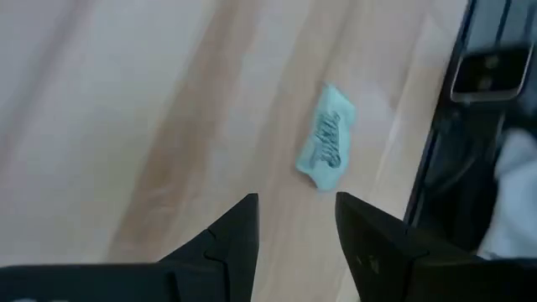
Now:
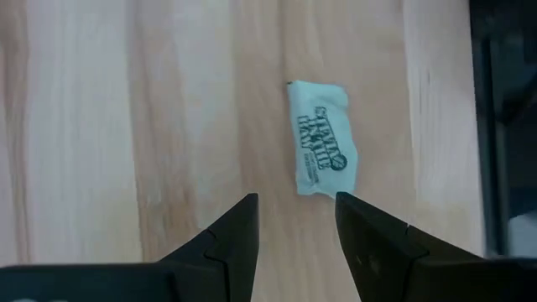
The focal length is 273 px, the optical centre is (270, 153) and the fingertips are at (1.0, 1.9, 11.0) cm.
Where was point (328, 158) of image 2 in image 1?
[330, 154]
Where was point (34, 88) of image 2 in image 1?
out of view
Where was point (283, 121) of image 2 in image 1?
[307, 112]
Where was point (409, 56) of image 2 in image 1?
[396, 115]
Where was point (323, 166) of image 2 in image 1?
[324, 158]
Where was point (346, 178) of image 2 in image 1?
[335, 175]
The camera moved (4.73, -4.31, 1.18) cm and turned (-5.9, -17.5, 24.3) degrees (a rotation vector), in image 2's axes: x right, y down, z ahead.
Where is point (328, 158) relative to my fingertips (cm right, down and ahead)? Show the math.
Match in image 1: (330, 154)
Lens distortion: small
Corrected for the turn = (330, 154) rotated by (5.9, 17.5, -24.3) degrees = (413, 77)
Parallax in x = 413 - 328 = 85 px
Pixels from centre = 413 - 270 = 143 px
Depth = (focal length × move right - pixels from centre × move ahead) / parallax = (273 × 4.73 - 143 × 1.18) / 85 = (1291.29 - 168.74) / 85 = 1122.55 / 85 = 13.2 cm
Right of the camera = (x - centre x) × depth / focal length = (328 - 270) × 13.2 / 273 = 2.8 cm
Down from the camera = (y - centre y) × depth / focal length = (158 - 153) × 13.2 / 273 = 0.2 cm
Offset = (right, down, depth) - fingertips = (2.8, 0.2, 13.2) - (1.0, 1.9, 11.0) = (1.8, -1.7, 2.2) cm
Would closing now pinch that exact spot? no
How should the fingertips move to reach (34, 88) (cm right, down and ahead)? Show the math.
Match in image 1: out of view, so can't triangulate
Estimated depth ≈ 11.3 cm
Right of the camera ≈ -9.9 cm
Down from the camera ≈ -2.8 cm
Offset = (right, down, depth) - fingertips = (-9.9, -2.8, 11.3) - (1.0, 1.9, 11.0) = (-10.9, -4.7, 0.3) cm
Would closing now pinch that exact spot? no
